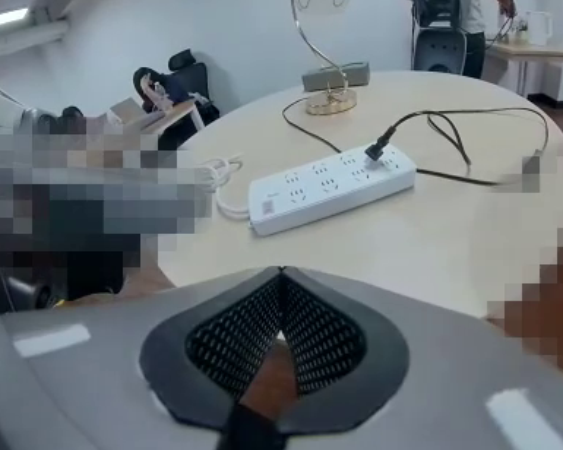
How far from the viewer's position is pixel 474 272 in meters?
0.173

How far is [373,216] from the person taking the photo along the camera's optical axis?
25.4 cm

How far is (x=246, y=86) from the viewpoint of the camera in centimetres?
183.8

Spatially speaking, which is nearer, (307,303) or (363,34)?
(307,303)

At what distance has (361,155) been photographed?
0.281 metres

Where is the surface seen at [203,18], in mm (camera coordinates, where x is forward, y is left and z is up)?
(1386, 751, 1831)

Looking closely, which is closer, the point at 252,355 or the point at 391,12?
the point at 252,355

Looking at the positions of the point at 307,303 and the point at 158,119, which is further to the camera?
the point at 158,119

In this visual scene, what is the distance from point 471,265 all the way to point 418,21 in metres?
1.388

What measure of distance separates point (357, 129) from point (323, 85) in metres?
0.378

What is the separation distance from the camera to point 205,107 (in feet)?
5.720

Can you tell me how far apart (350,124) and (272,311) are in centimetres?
43.1

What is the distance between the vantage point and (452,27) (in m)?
0.663

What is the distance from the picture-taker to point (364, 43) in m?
1.360

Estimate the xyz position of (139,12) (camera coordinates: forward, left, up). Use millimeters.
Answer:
(1349, 1526, 2049)

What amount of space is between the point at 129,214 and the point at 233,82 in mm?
2243

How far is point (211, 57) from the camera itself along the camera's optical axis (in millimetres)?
1666
